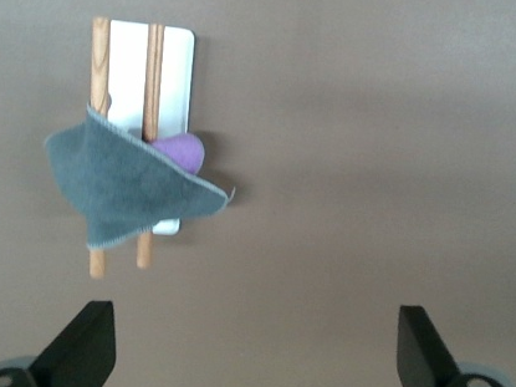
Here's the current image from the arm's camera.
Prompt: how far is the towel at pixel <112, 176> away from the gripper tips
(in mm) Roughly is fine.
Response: 308 millimetres.

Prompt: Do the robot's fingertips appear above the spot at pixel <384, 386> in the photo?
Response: Yes.

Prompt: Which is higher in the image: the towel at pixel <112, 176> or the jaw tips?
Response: The towel at pixel <112, 176>.

